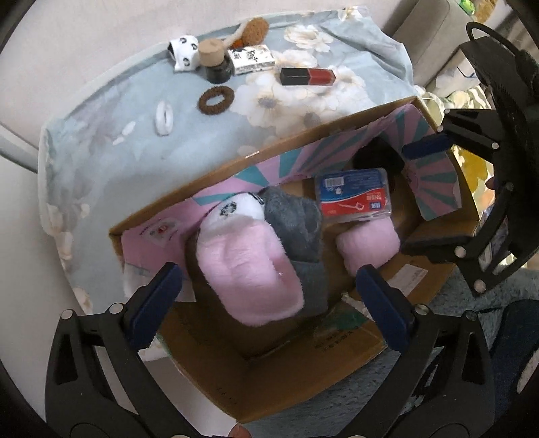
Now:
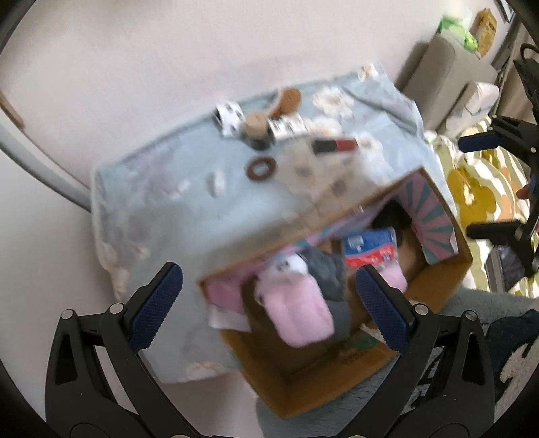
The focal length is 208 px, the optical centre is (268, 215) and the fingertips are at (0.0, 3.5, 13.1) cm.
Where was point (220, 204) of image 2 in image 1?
[165, 143]
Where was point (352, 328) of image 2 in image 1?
[330, 299]
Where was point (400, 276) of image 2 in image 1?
[391, 232]
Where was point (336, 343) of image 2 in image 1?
[310, 318]
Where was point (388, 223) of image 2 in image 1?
[376, 164]
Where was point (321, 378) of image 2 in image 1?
[291, 366]
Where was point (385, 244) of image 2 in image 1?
[374, 188]
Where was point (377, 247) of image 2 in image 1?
[363, 192]
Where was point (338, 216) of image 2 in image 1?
[306, 138]
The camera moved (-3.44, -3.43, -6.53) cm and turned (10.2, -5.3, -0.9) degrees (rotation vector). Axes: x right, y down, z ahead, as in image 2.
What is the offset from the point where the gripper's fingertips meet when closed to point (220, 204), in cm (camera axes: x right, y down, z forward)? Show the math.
Match in image 1: (165, 143)
Lens distortion: too large to triangulate
Estimated depth ~ 32.7 cm
Right of the camera ~ -7.7 cm
Down from the camera ~ -1.8 cm
Offset = (right, down, depth) - fingertips = (-7.7, -1.8, 32.7) - (0.0, 3.5, 13.1) = (-7.7, -5.3, 19.6) cm
Would the fingertips close on that exact spot? no
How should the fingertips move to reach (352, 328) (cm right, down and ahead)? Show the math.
Match in image 1: (330, 299)
Lens distortion: too large to triangulate
Estimated depth ~ 26.7 cm
Right of the camera ~ 13.0 cm
Down from the camera ~ 17.4 cm
Offset = (right, down, depth) - fingertips = (13.0, 17.4, 26.7) - (0.0, 3.5, 13.1) = (13.0, 13.9, 13.6) cm
Would the fingertips close on that exact spot? no
